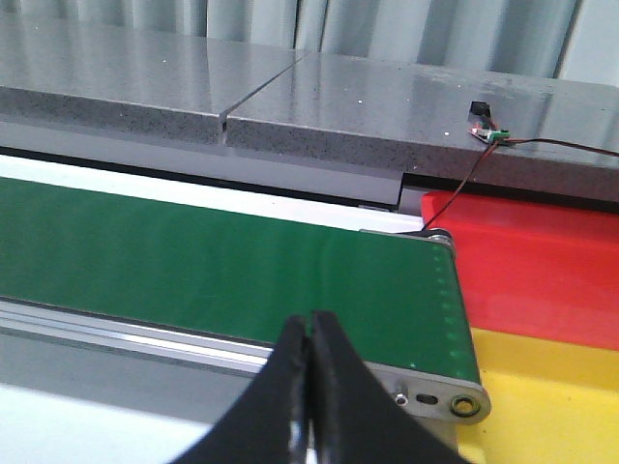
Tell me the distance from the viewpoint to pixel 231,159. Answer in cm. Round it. Close to 60 cm.
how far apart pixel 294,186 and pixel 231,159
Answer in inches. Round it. My estimate is 3 in.
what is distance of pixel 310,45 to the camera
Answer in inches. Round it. 46 in.
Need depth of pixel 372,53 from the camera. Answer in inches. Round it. 47 in, roughly.
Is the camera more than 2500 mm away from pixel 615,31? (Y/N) N.
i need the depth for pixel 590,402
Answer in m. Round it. Approximately 0.34 m.
